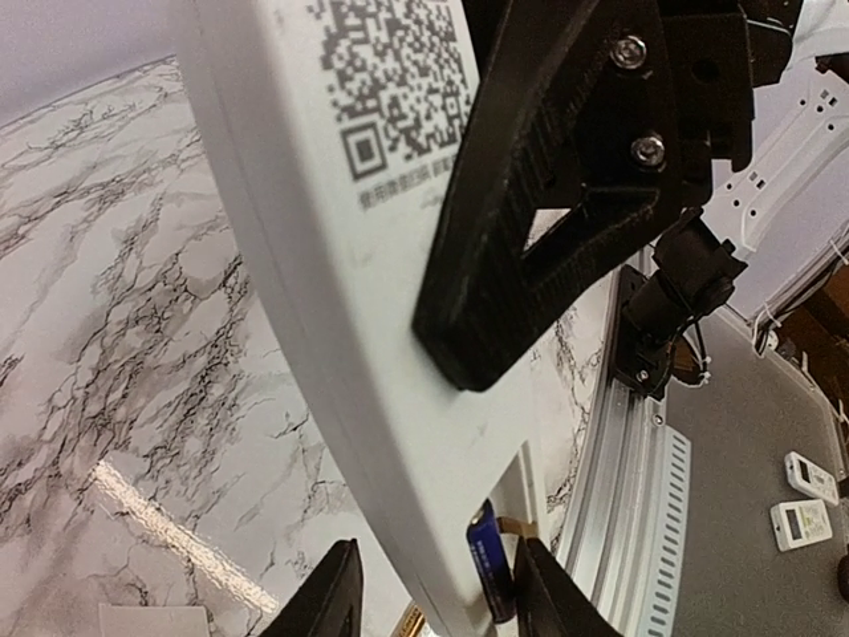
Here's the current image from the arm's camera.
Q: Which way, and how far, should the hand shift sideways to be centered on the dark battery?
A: right: 0.8 centimeters
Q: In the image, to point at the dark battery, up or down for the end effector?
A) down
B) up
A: B) up
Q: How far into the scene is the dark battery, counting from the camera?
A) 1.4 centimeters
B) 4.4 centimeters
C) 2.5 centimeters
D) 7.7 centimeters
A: D) 7.7 centimeters
